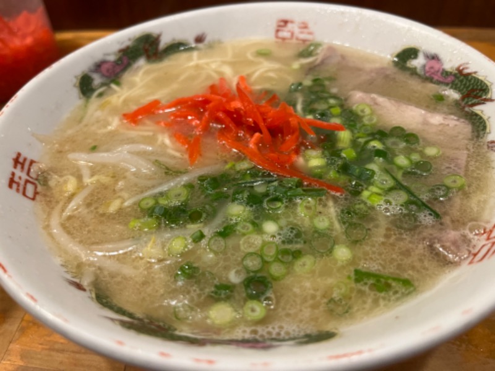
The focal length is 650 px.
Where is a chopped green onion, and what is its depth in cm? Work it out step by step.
Pixel: (383, 281)
Opposite edges: (354, 275), (414, 288)
Span in pixels = sqrt((414 - 354)^2 + (288 - 275)^2) = 61 px
Actual span: about 2.2 cm
Depth = focal length * actual span / span in pixels = 650 * 2.2 / 61 = 23.4 cm
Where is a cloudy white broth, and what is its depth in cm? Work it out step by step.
Pixel: (263, 188)
Opposite edges: (41, 198), (486, 179)
Span in pixels = sqrt((486 - 41)^2 + (198 - 179)^2) = 445 px
Actual span: about 18.2 cm
Depth = focal length * actual span / span in pixels = 650 * 18.2 / 445 = 26.6 cm
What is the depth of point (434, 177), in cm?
26.7
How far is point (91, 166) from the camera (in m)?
0.286
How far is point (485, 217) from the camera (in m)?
0.249
